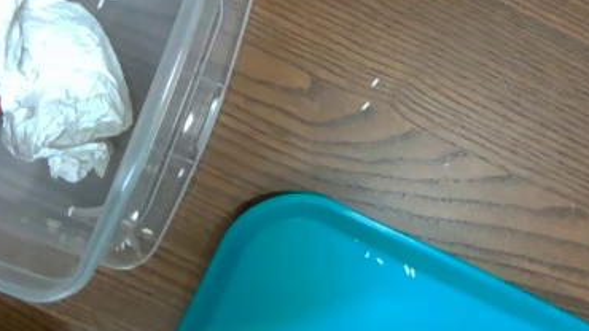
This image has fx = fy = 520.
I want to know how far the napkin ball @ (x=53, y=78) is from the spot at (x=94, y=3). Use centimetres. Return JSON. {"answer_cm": 6.2}
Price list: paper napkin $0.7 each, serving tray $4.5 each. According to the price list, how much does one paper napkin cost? One paper napkin costs $0.7.
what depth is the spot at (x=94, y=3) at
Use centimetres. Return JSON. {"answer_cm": 29.6}
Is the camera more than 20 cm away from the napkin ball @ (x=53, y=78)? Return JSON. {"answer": true}
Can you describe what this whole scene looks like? A clear plastic container holding a crumpled white paper or tissue sits on a dark wood-grain surface. A teal tray with rounded corners is next to it. Small white grain-like bits are scattered on the surface and the tray.
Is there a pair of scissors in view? No, there isn't.
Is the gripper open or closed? Can't tell; no gripper is visible.
